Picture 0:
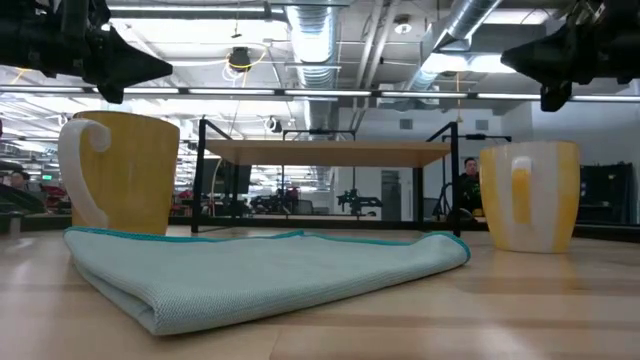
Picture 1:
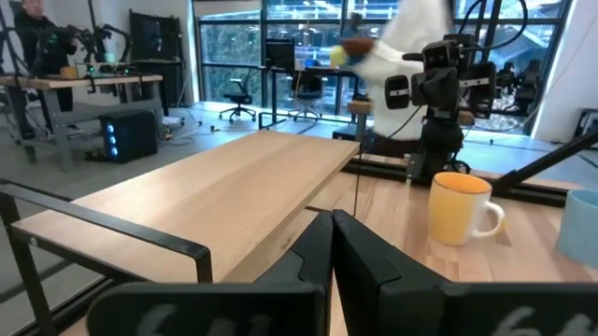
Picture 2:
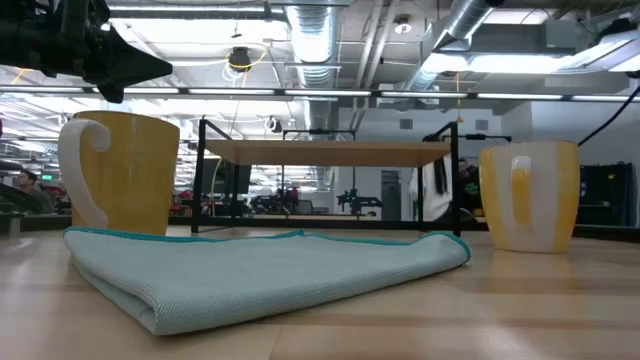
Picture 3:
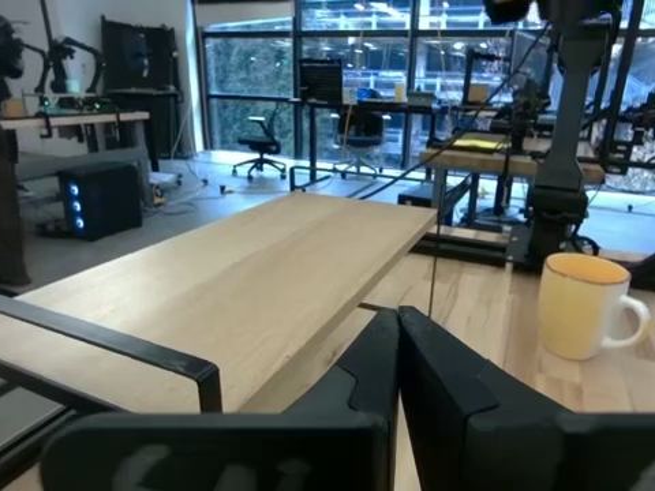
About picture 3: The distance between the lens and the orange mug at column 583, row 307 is 1.5 ft.
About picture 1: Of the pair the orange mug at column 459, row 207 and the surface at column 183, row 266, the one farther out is the orange mug at column 459, row 207.
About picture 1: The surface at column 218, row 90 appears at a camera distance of 18.6 ft.
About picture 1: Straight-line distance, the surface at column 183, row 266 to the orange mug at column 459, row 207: 1.4 ft.
